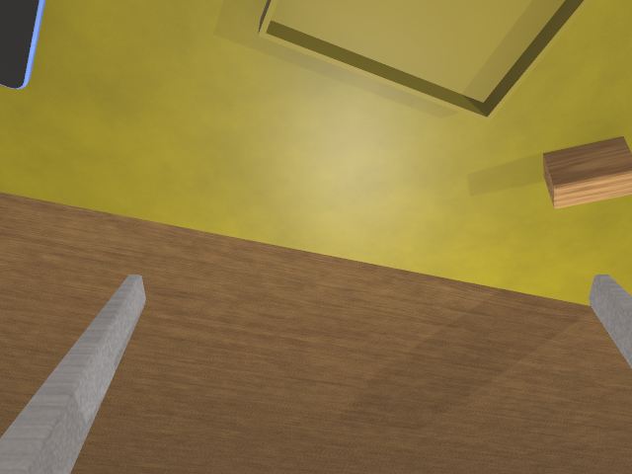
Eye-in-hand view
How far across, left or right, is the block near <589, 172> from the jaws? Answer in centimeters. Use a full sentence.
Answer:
With respect to the gripper tips, the lateral displacement of the block near <589, 172> is 17.2 centimeters to the right.
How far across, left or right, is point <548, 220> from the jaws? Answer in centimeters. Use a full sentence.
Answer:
With respect to the gripper tips, the lateral displacement of point <548, 220> is 17.7 centimeters to the right.
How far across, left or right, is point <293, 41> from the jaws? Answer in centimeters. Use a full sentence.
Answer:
With respect to the gripper tips, the lateral displacement of point <293, 41> is 2.8 centimeters to the left.
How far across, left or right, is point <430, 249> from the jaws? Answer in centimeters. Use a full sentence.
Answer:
With respect to the gripper tips, the lateral displacement of point <430, 249> is 8.5 centimeters to the right.
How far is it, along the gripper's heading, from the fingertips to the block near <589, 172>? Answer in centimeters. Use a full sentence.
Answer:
The along-axis distance from the fingertips to the block near <589, 172> works out to 25.4 centimeters.
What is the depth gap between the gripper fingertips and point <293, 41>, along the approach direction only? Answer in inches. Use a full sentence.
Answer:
The forward offset of point <293, 41> from the gripper's fingertips along the gripper's axis is 9.1 inches.
